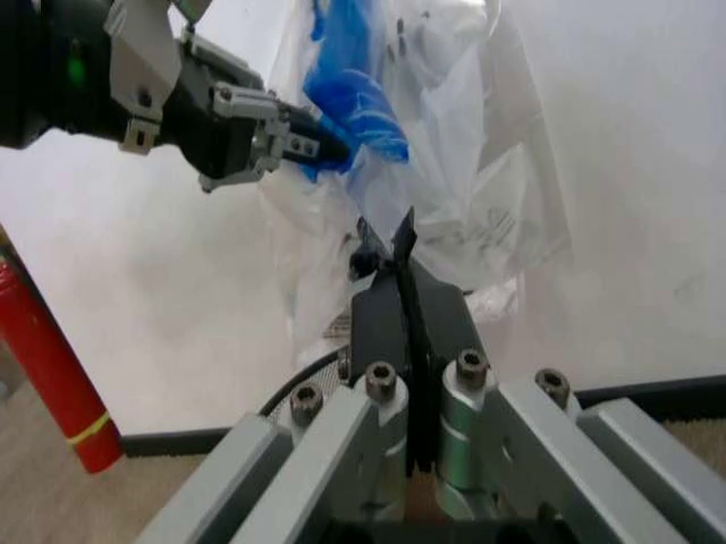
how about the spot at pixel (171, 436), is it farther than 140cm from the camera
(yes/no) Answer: No.
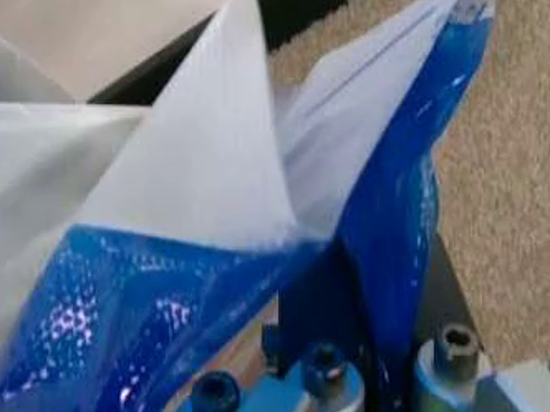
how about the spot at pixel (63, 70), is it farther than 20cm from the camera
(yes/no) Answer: Yes.
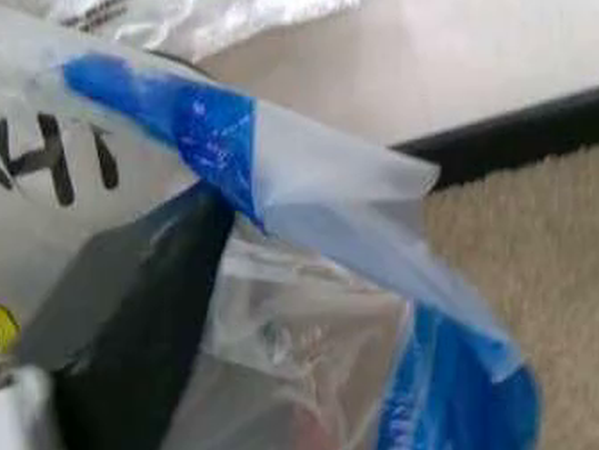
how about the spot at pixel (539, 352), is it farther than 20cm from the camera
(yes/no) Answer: Yes.
